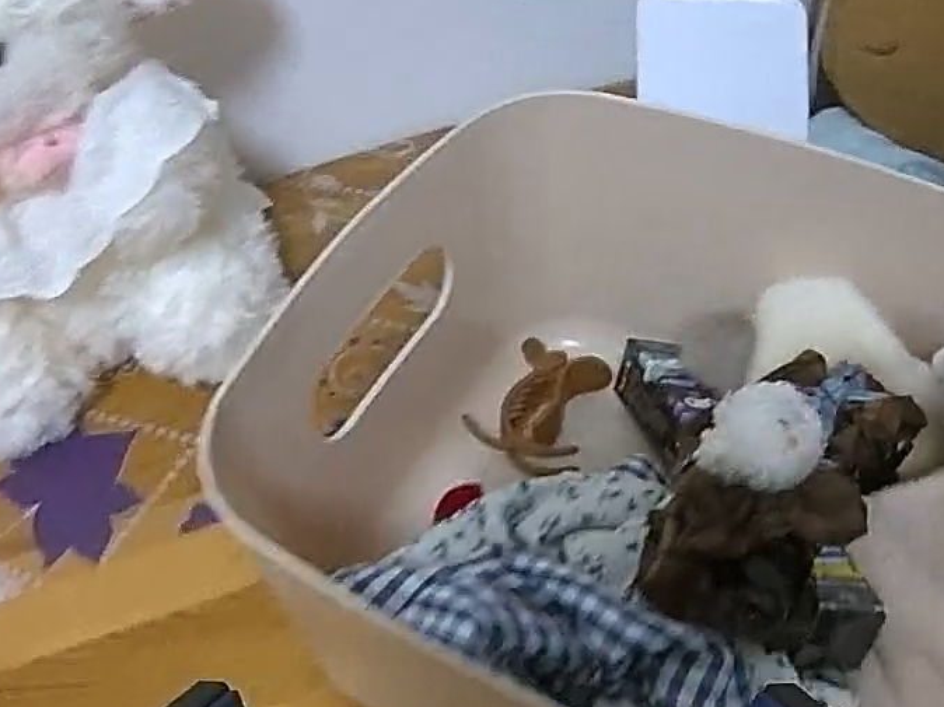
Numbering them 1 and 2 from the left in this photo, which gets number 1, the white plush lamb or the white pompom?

The white plush lamb.

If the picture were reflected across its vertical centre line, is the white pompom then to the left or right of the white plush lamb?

Left.

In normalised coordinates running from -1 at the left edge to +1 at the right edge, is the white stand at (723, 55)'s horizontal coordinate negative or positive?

Positive.

